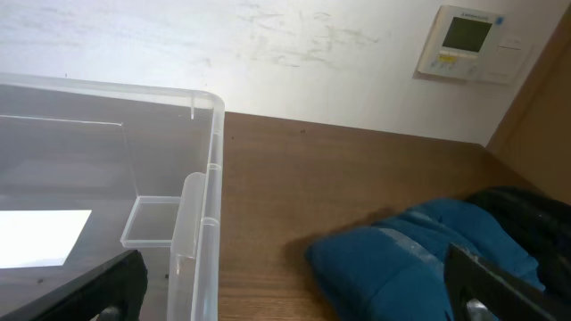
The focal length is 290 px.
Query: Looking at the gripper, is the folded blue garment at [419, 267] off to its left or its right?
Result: Looks like right.
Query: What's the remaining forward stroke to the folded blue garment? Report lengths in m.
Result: Still 0.088 metres.
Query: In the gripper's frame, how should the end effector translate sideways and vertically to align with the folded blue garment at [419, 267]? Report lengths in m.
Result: It's 0.100 metres to the right and 0.088 metres down.
